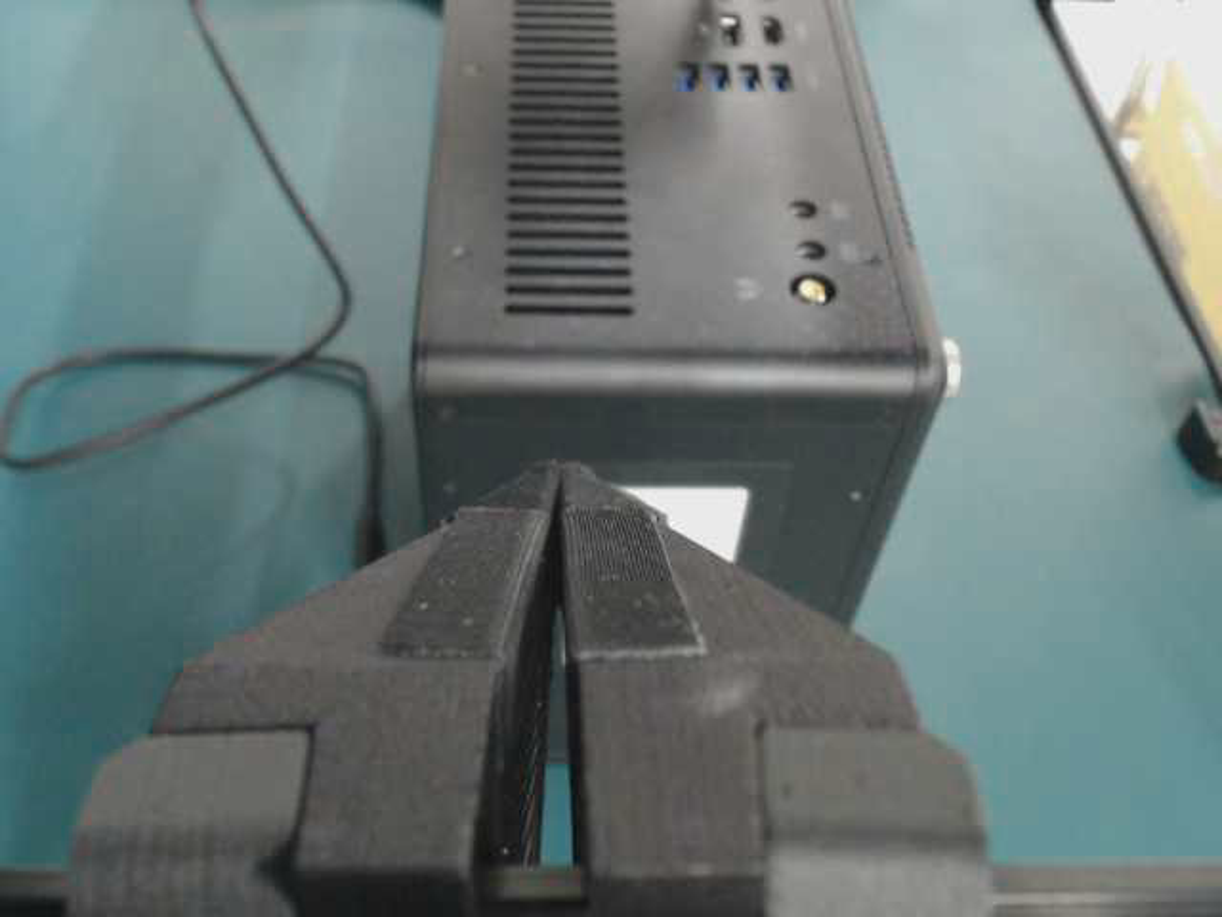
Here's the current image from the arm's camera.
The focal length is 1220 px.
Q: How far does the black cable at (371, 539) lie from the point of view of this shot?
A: It's roughly 45.8cm from the lens.
